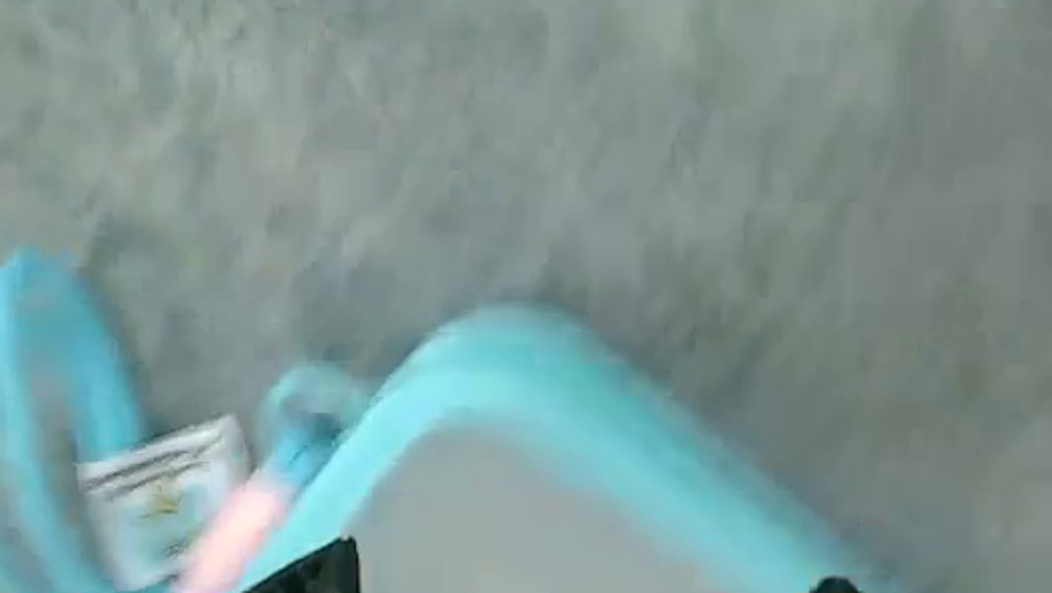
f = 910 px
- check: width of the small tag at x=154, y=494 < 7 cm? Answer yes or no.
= Yes
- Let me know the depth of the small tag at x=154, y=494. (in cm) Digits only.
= 18.4
